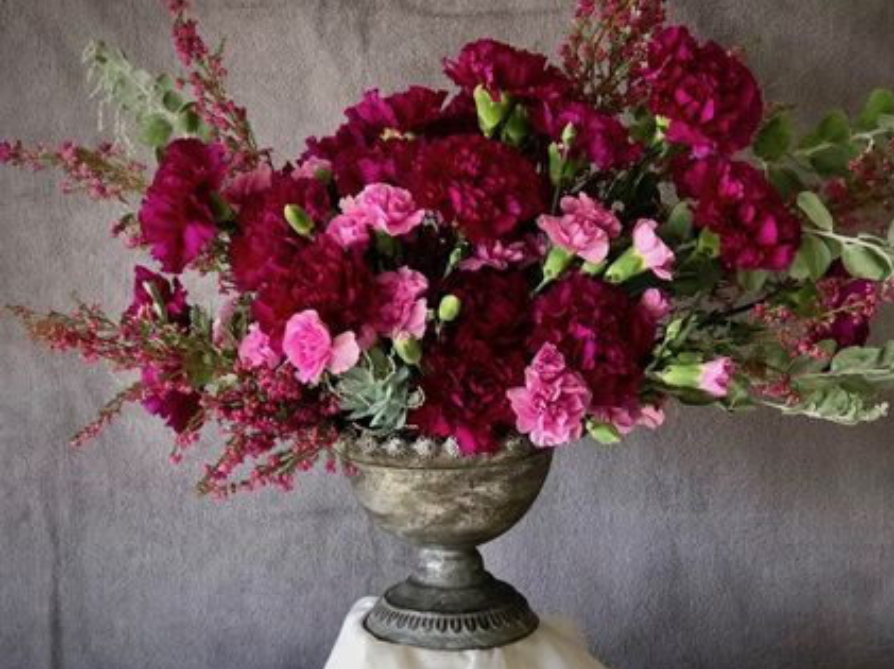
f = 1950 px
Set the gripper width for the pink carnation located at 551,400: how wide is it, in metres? 0.055 metres
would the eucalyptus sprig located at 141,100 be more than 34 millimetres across Yes
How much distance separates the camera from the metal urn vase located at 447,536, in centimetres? 116.7 centimetres
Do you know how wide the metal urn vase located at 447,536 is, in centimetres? 12.6 centimetres
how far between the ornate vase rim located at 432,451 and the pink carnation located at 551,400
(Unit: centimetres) 9.7 centimetres
